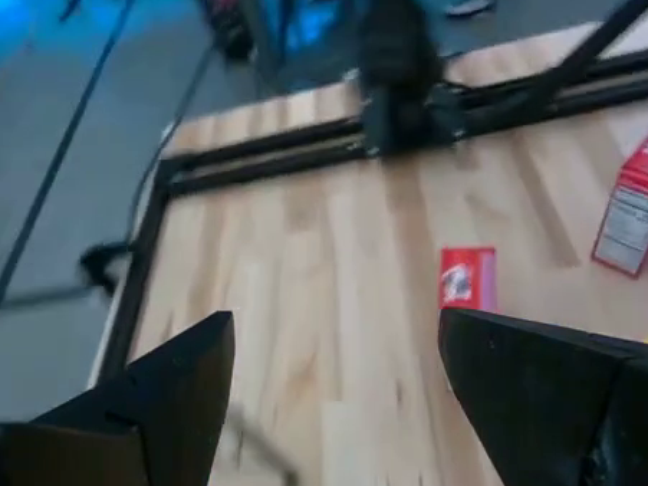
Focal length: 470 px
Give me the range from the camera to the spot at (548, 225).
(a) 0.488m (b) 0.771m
a
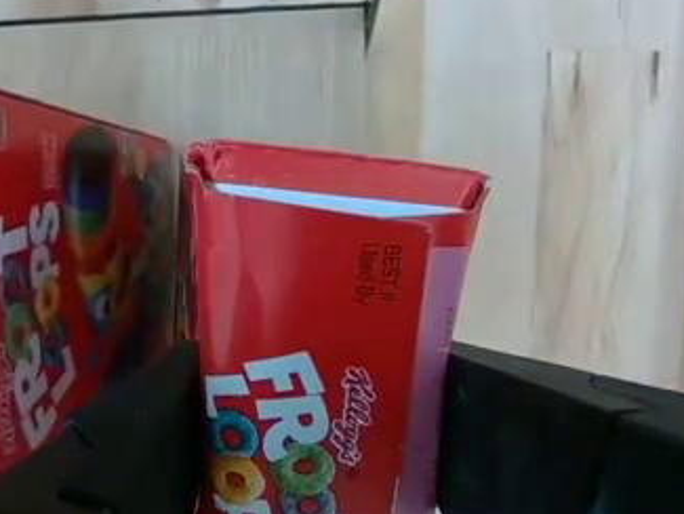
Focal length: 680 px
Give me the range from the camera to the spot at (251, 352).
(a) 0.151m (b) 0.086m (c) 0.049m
b
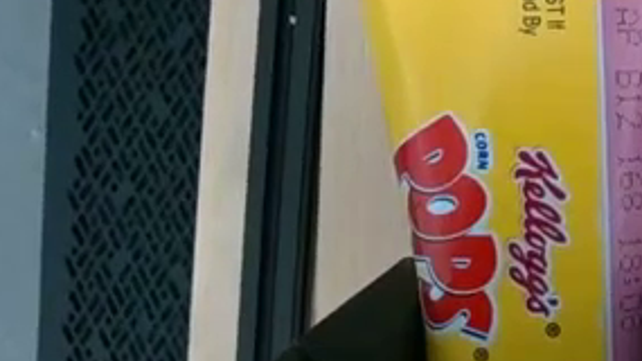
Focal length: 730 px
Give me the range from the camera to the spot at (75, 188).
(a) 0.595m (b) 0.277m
a
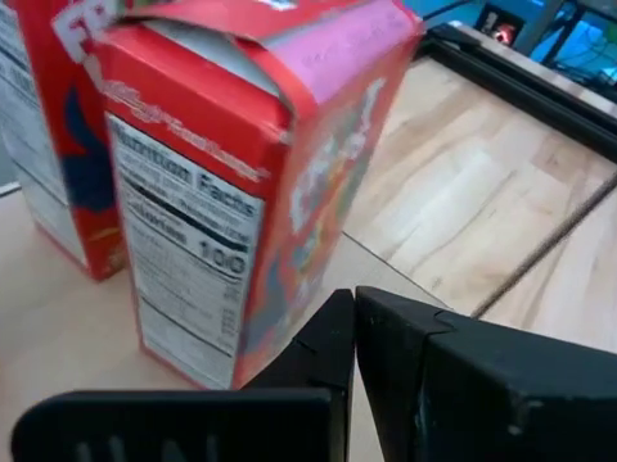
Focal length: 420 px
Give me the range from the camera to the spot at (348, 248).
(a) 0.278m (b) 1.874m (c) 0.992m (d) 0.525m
a
